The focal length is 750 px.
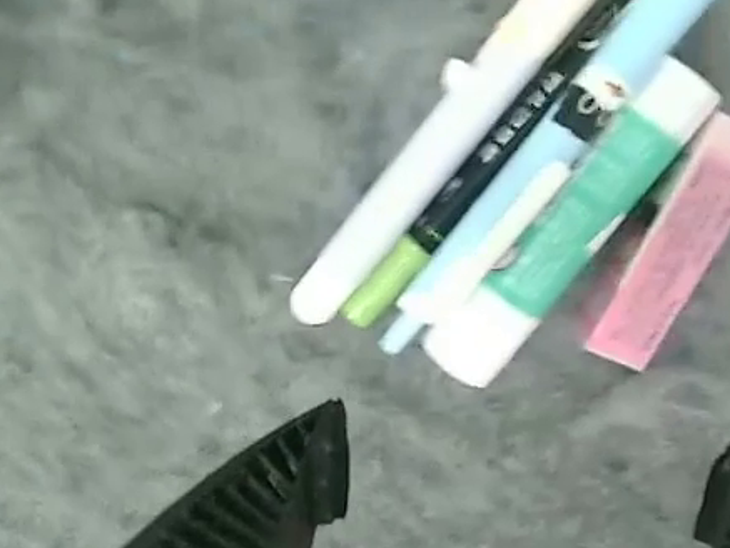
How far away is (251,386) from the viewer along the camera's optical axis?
0.644 feet

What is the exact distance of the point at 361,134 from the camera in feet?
0.569

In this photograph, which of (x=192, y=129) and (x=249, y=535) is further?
(x=192, y=129)

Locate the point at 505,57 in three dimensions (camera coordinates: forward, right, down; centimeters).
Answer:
(15.7, 2.9, -4.5)

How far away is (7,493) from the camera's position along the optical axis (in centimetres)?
21.2

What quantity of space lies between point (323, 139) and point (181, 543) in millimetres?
103

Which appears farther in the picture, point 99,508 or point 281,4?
point 99,508

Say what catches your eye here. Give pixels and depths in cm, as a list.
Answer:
- stationery (532, 194): 16.0 cm
- glue stick (582, 218): 16.1 cm
- pink block (685, 236): 16.3 cm
- black marker (532, 117): 16.1 cm
- white pen (415, 194): 16.7 cm
- blue pen (665, 10): 15.3 cm

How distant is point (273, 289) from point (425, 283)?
0.130 feet

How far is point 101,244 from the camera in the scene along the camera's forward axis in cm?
18.7

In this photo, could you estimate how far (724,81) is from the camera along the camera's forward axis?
16.5 cm

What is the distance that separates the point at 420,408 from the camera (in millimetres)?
195

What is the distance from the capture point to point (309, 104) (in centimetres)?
17.2

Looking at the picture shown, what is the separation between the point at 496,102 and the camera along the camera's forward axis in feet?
0.525

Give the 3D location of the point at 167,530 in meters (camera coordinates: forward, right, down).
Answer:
(0.099, -0.026, 0.033)

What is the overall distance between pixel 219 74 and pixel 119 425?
9.6 centimetres

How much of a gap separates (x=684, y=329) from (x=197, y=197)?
0.403 ft

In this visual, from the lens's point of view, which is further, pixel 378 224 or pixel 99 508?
pixel 99 508
